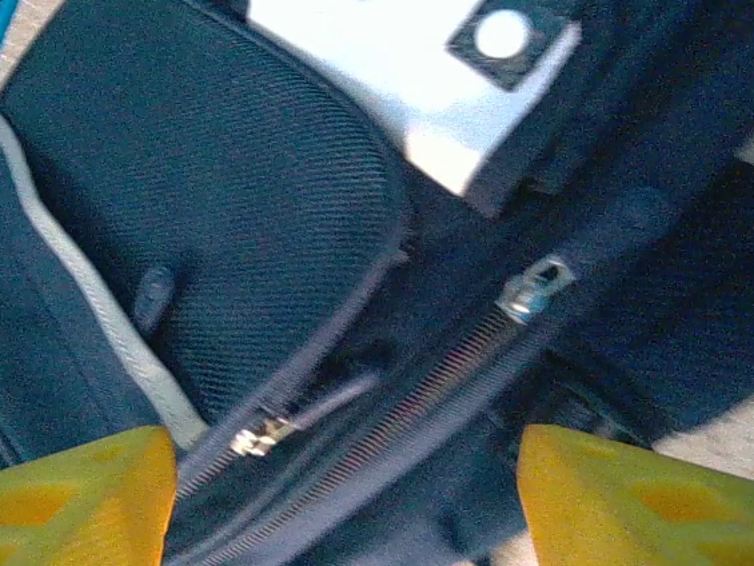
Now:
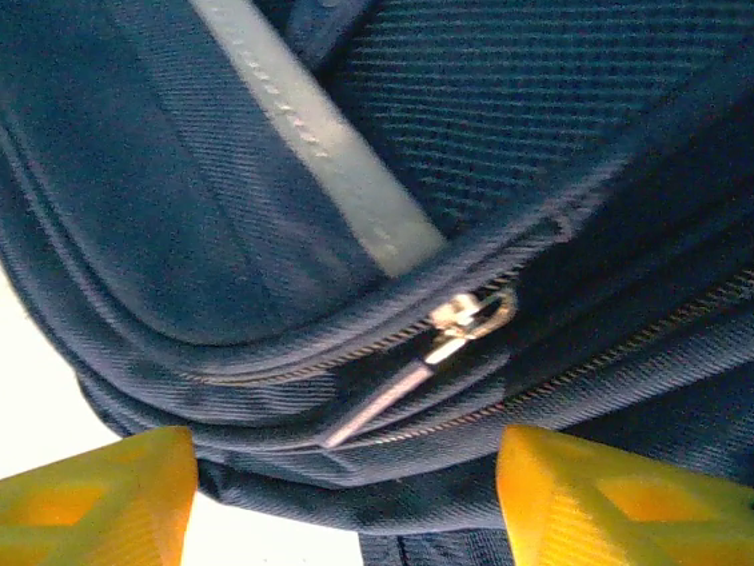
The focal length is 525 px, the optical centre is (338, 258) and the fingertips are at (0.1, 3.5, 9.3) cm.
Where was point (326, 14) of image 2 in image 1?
[151, 303]
